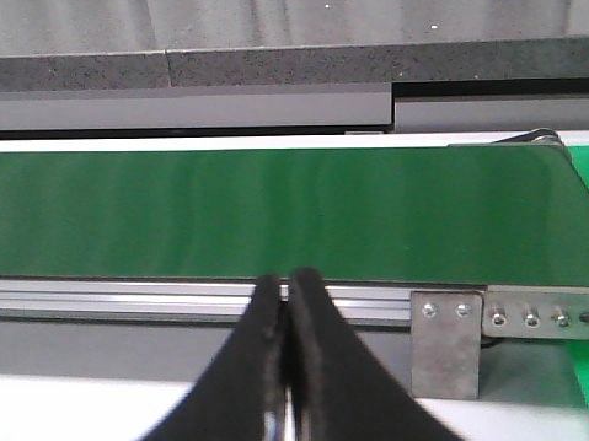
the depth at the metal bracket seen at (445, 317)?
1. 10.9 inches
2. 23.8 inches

1.

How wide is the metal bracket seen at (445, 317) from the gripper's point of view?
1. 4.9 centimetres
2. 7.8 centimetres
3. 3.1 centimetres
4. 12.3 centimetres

3.

